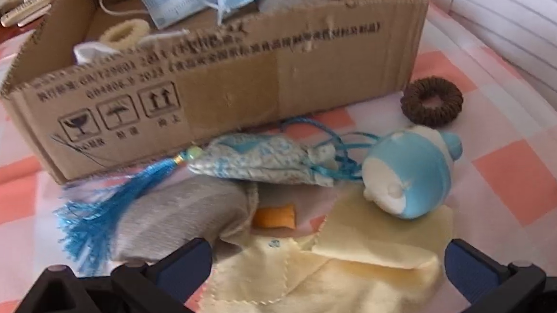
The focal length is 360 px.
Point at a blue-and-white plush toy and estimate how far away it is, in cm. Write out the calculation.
Position in the image: (405, 169)
Edges: (393, 214), (423, 126)
Apparent size = √((423 − 393)² + (214 − 126)²) = 93 px
Physical size ≈ 4.6 cm
Distance = focal length × physical size ÷ apparent size = 360 × 4.6 ÷ 93 = 17.8 cm
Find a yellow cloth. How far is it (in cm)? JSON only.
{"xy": [352, 279], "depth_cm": 15.1}
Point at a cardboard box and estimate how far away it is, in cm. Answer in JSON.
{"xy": [136, 106], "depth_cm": 16.9}
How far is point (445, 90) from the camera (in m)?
0.246
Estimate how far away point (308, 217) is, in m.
0.188
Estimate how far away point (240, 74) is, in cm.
18.4
